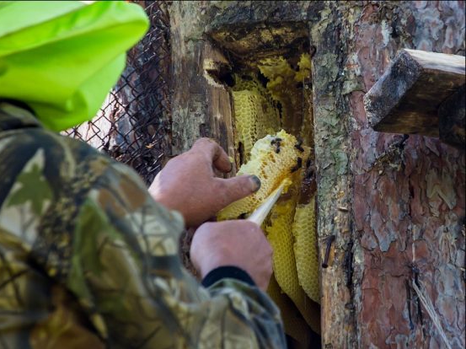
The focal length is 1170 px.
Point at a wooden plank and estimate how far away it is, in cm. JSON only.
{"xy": [414, 92], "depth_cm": 161.4}
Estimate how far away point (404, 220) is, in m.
1.83
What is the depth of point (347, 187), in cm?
190.9
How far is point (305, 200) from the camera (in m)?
2.09
